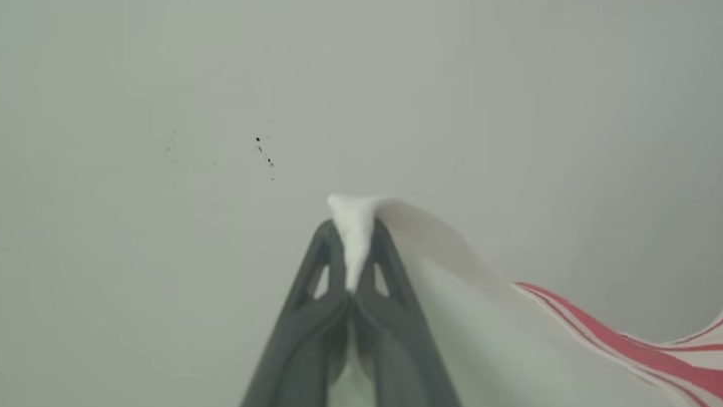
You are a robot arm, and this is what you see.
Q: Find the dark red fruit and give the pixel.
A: I can't answer that: there isn't a dark red fruit in the photo.
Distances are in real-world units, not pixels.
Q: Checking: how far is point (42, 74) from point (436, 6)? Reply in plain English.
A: The straight-line distance between point (42, 74) and point (436, 6) is 0.431 metres.
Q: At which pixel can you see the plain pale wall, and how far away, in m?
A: (129, 53), 0.517 metres
